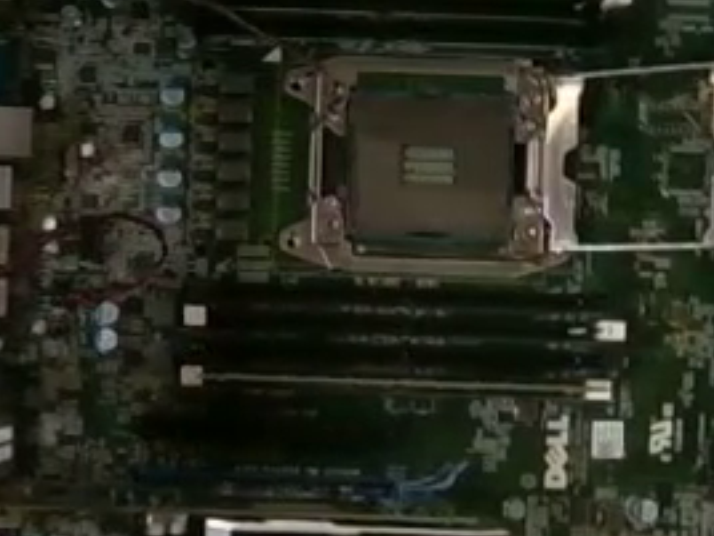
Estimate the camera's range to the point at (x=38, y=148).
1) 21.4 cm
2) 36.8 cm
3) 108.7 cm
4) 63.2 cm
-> 2)
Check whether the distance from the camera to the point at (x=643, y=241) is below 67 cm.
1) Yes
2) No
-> 1)
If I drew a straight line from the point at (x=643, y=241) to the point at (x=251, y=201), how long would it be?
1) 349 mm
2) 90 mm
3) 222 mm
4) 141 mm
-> 4)
